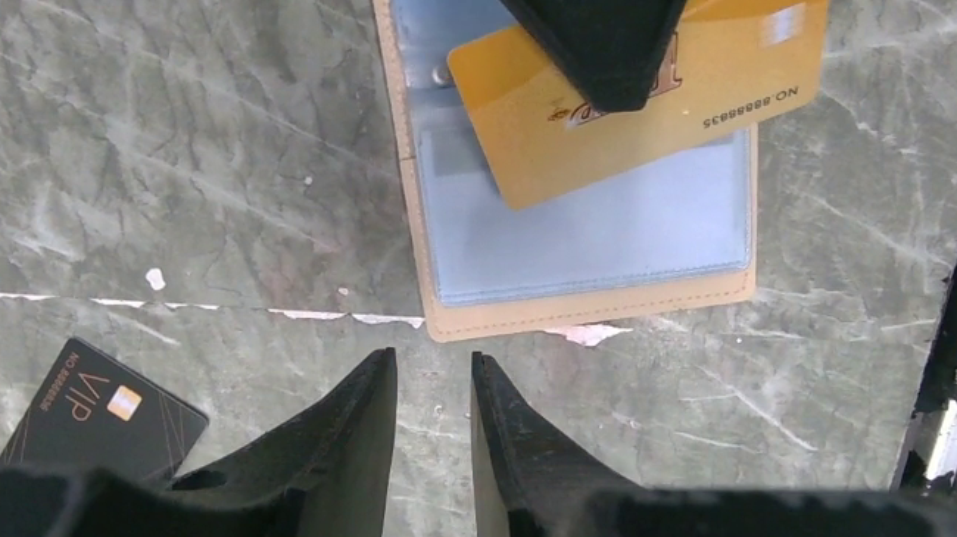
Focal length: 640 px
The tan card holder near [632, 247] left of the gripper? Answer: no
How big is the gap between the gripper tips and the black card near [103, 420]? Roughly is fine. Answer: about 5 inches
Estimate how much forward motion is left before the fingertips draw level with the tan card holder near [632, 247]. Roughly is fine. Answer: about 2 inches
